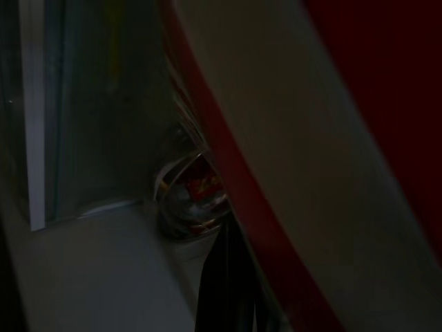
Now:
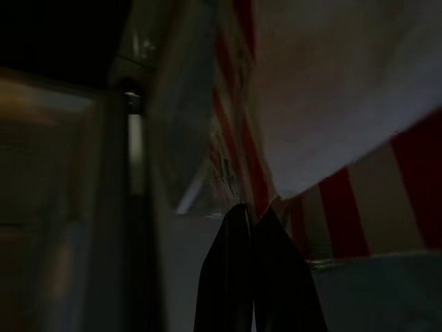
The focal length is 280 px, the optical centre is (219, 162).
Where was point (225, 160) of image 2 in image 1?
moved
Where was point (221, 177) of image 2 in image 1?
moved
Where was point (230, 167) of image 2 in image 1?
moved
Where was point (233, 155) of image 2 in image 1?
moved
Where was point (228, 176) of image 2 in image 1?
moved
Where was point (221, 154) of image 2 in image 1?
moved
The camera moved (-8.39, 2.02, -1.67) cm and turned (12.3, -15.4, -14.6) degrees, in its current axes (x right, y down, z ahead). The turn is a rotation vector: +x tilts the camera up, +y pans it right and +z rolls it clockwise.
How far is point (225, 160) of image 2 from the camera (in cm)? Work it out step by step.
Same point in image 1: it moved, so can't triangulate
Estimated depth ≈ 11.4 cm
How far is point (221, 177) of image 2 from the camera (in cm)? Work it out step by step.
Same point in image 1: it moved, so can't triangulate
Estimated depth ≈ 11.8 cm
